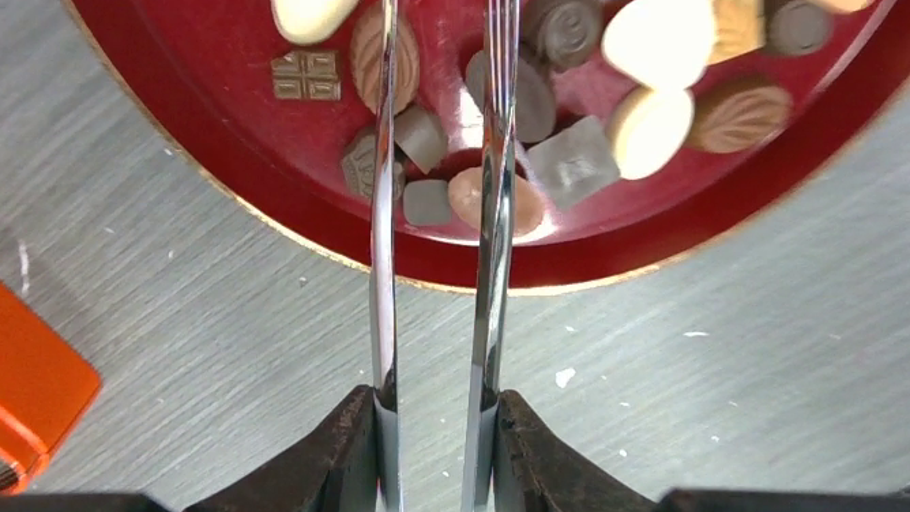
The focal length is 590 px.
[INFO] est. length of the chocolate at (307, 81): 2.3 cm
[INFO] the chocolate at (307, 81) distance from viewpoint: 20.4 cm
[INFO] 3D distance between the chocolate at (307, 81) and the plate at (190, 49): 4.2 cm
[INFO] true width of the chocolate at (307, 81): 1.6 cm
